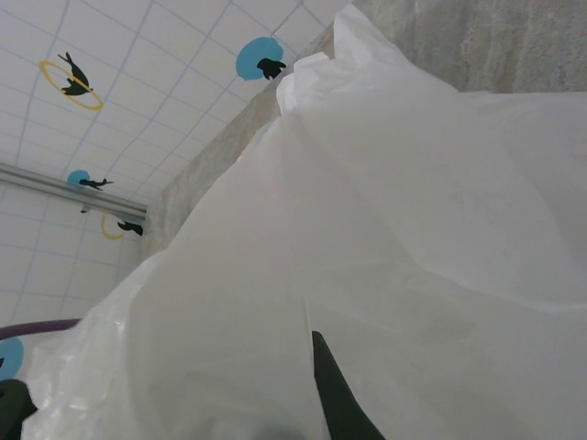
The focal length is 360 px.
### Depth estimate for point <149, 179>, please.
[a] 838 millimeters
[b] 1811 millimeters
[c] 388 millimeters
a

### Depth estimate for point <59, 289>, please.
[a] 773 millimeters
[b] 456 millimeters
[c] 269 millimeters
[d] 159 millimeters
a

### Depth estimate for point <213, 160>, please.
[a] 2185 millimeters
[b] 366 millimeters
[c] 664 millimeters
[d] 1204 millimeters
c

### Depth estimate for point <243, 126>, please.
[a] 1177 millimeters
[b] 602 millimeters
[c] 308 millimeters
b

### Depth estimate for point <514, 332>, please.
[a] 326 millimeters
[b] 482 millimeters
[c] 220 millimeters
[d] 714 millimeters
c

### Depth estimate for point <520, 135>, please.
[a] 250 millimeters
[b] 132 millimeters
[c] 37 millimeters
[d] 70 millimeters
a

